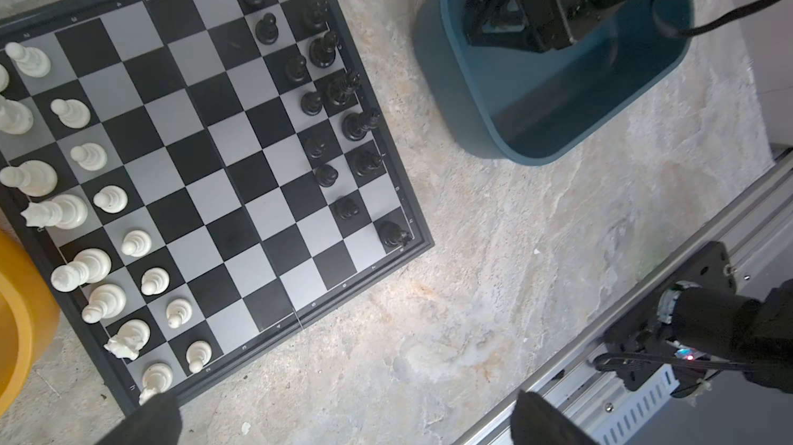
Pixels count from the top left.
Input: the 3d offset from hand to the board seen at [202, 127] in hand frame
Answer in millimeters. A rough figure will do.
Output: left by 94 / up by 25 / forward by 179
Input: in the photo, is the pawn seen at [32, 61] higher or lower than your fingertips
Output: higher
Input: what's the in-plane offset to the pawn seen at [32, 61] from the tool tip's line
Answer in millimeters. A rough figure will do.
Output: left by 175 / up by 67
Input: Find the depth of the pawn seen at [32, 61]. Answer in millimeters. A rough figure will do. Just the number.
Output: 202
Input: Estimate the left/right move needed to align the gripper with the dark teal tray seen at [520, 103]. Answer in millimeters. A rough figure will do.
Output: right by 175
